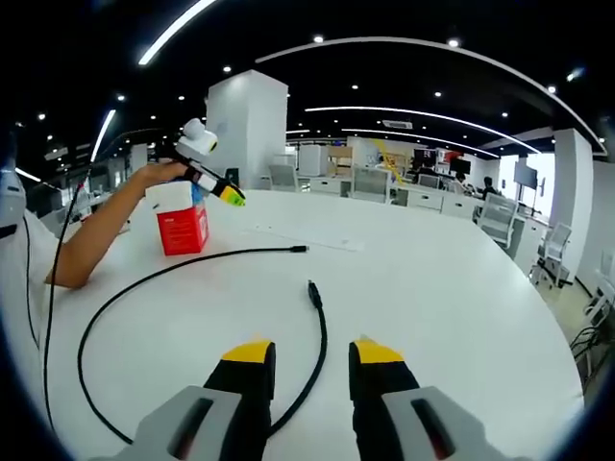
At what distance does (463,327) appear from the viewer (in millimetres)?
185

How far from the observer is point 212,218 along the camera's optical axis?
0.577 meters

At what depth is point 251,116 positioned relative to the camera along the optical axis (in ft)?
7.993

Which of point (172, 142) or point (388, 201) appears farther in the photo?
point (388, 201)

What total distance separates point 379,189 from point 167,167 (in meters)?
2.127

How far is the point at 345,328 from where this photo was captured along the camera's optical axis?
0.205 metres

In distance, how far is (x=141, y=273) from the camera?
0.889 ft

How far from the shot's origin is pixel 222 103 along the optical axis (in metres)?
2.489

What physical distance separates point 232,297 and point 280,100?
355.3 centimetres

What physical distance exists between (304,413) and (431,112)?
5538 mm

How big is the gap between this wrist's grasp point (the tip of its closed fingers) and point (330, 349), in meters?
0.072

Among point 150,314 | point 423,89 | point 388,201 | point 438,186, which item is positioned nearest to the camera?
point 150,314

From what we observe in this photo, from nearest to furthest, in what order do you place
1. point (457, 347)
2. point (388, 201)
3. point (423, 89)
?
point (457, 347)
point (388, 201)
point (423, 89)

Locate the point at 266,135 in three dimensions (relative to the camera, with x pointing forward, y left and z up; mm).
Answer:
(2791, 670, 1649)

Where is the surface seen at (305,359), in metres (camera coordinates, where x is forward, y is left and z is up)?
(0.166, 0.004, -0.109)

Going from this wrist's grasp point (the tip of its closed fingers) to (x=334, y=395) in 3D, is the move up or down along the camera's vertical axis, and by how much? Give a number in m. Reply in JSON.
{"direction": "down", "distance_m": 0.070}

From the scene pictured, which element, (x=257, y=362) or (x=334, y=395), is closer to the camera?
(x=257, y=362)

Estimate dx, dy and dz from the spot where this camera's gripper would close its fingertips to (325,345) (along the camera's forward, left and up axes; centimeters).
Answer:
(4.5, -0.3, -4.1)

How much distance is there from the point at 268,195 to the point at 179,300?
31.08 inches

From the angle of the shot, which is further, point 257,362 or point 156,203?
point 156,203

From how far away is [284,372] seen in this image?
152 millimetres

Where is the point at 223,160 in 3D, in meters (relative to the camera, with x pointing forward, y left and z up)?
(2.802, 1.357, 1.278)

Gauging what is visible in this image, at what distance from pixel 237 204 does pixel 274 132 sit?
10.195 ft

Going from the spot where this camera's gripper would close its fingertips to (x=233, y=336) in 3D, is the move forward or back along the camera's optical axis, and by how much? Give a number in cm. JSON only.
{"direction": "forward", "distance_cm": 5.7}

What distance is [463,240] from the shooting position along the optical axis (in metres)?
0.484

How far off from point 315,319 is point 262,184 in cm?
301.6

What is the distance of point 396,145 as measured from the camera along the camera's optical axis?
5.225 metres
